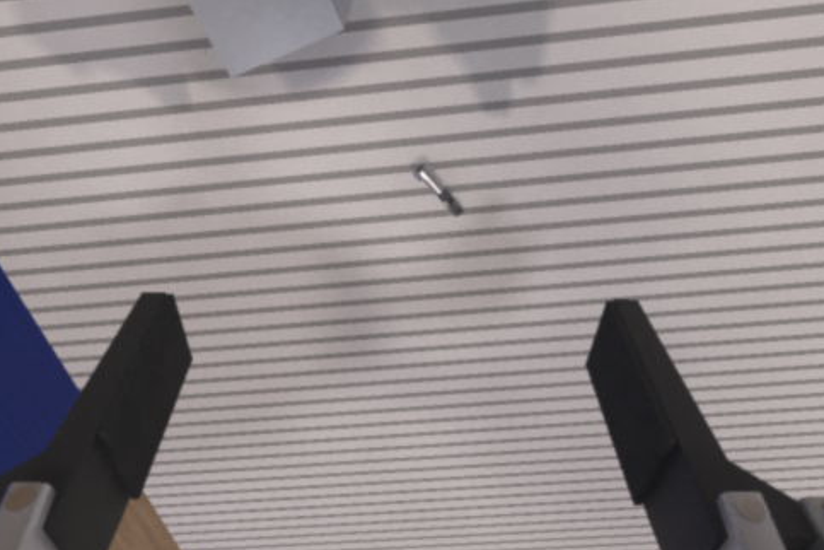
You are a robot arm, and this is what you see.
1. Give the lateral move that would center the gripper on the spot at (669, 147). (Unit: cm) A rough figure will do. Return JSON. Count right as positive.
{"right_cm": 11}
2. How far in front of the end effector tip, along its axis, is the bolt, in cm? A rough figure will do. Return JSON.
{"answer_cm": 9}
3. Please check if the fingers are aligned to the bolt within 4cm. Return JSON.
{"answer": true}
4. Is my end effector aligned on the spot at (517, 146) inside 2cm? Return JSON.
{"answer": false}
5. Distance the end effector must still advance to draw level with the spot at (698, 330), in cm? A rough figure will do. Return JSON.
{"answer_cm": 9}
